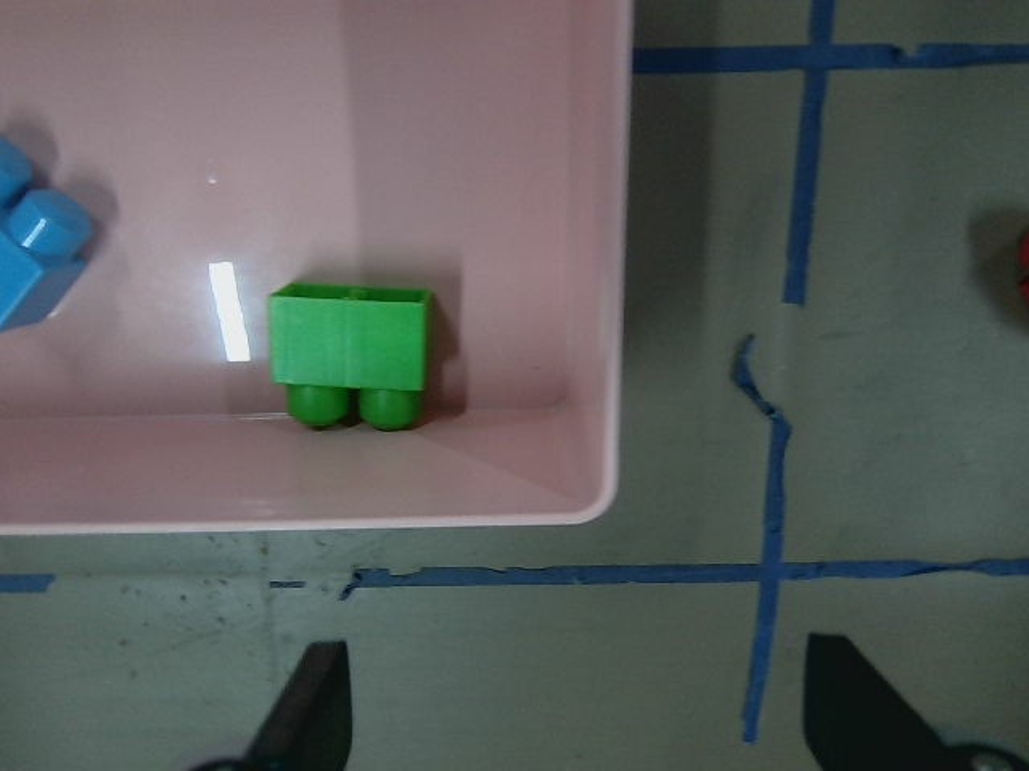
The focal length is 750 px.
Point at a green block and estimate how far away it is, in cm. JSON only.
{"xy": [359, 338], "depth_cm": 30.9}
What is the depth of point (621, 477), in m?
0.37
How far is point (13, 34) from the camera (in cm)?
30.7
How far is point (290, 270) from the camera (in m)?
0.34
